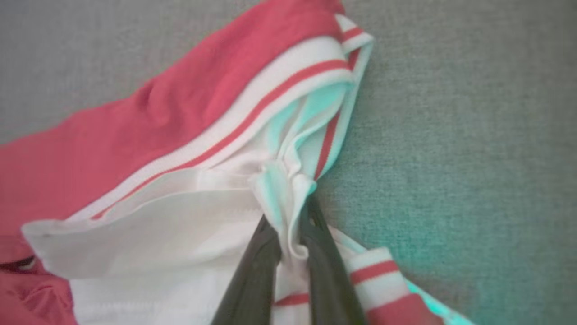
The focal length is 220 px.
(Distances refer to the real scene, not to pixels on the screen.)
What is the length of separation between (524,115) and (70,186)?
0.22 m

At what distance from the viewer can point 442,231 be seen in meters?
0.09

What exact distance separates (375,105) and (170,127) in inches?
3.74

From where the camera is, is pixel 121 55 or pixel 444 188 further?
pixel 121 55

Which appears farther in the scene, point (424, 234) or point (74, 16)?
point (74, 16)

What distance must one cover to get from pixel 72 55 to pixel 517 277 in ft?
0.88

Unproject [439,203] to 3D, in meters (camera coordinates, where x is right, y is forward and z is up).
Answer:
(0.059, 0.086, -0.009)

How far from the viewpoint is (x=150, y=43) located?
0.12 m

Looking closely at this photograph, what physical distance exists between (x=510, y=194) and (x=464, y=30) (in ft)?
0.23

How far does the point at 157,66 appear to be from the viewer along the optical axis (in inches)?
4.77

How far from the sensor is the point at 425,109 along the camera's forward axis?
8.8 cm

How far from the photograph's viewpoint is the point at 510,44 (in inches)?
3.30

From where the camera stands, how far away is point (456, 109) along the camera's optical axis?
0.282ft

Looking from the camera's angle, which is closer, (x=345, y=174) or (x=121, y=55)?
(x=345, y=174)

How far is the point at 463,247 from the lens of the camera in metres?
0.08

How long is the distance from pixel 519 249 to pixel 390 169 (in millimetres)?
55

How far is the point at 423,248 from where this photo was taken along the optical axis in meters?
0.09

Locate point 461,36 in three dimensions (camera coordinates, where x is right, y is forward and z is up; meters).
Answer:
(0.071, 0.088, 0.059)

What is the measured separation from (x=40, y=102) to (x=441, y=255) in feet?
0.83

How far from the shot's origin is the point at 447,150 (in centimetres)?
8.6

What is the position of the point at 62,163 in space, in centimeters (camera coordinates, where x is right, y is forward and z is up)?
(-12.9, 12.1, 1.0)
